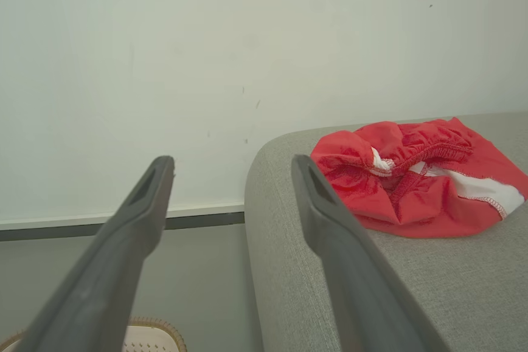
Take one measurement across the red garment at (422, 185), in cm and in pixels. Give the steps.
Real size ≈ 12.3 cm
Edges: (419, 123), (425, 237)
Size in pixels = √((425 − 419)² + (237 − 123)²) = 114 px
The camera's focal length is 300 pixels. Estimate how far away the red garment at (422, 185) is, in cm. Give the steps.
Depth = focal length × real size / size in pixels = 300 × 12.3 / 114 = 32.4 cm
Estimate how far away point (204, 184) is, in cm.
76.7
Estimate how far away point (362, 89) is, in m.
0.68
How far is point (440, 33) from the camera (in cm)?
63.5
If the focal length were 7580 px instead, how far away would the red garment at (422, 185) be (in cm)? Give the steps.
Depth = focal length × real size / size in pixels = 7580 × 12.3 / 114 = 817.8 cm
